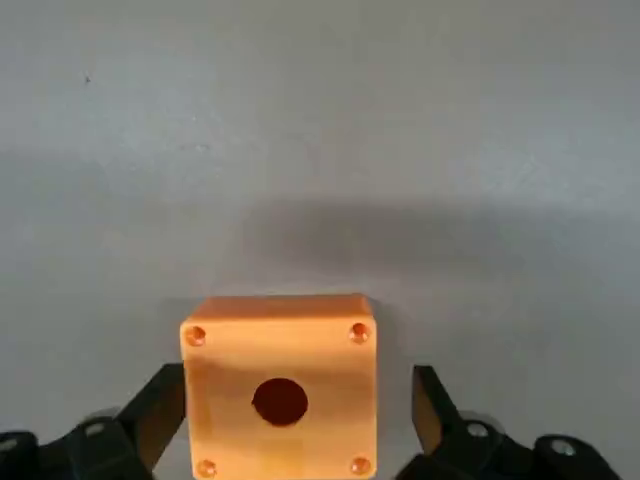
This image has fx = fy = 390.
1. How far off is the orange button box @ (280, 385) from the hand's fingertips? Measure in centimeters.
~1 cm
